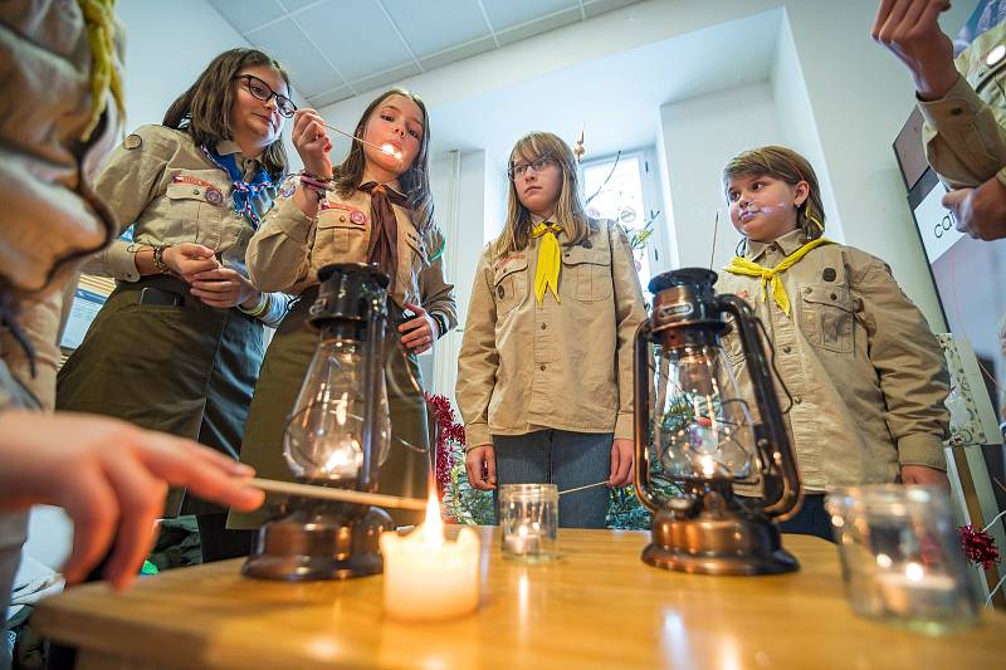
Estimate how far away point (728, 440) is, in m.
0.553
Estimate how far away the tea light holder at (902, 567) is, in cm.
31.2
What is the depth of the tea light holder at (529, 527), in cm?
61.2
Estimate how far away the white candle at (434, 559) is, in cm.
32.2
